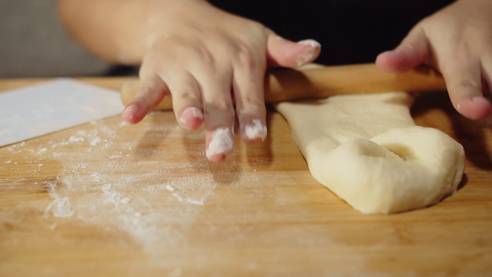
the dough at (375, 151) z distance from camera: 27.7 cm
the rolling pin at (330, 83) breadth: 2.3 cm
